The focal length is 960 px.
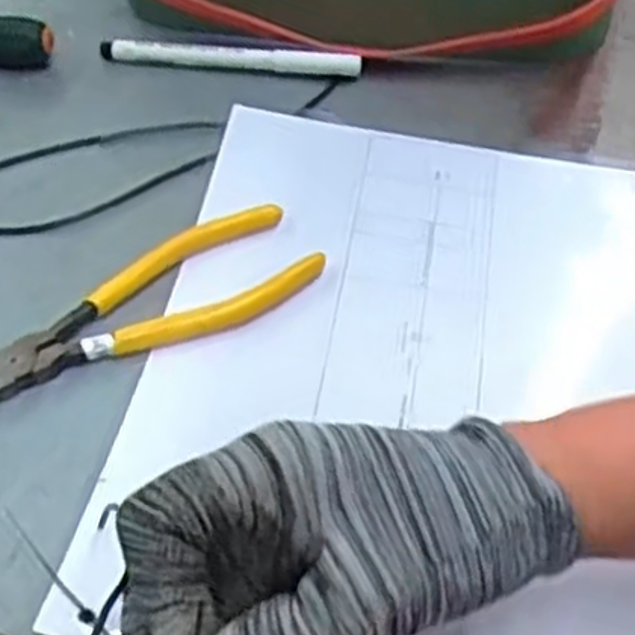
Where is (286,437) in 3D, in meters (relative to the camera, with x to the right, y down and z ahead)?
(-0.009, 0.034, 0.275)

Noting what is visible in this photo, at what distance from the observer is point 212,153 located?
0.481 meters

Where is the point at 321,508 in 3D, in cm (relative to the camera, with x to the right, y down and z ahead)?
(0.1, 5.4, 26.9)

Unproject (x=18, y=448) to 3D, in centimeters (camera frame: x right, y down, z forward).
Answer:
(-11.5, 5.1, 37.5)

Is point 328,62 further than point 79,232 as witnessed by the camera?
Yes

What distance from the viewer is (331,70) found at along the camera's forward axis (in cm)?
52.3

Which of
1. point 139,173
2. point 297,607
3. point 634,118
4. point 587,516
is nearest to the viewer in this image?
point 297,607

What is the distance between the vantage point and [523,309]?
43.7 cm

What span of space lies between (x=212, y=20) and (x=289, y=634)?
0.378 m

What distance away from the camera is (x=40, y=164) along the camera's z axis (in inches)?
18.51

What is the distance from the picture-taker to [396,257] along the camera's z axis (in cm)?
44.7

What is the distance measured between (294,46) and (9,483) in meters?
0.285

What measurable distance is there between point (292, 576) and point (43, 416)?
14.1cm

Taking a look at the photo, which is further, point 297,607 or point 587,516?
point 587,516

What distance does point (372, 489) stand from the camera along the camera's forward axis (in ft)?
0.884

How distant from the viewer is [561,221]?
18.50 inches

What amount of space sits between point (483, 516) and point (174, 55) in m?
0.344

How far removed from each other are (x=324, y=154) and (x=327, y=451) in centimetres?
23.7

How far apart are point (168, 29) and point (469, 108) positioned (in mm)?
176

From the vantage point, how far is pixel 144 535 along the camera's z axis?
0.848ft

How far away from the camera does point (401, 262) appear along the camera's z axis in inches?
17.50

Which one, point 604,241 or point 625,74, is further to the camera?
point 625,74

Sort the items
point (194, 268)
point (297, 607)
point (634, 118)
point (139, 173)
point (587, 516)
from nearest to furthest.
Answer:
point (297, 607) → point (587, 516) → point (194, 268) → point (139, 173) → point (634, 118)
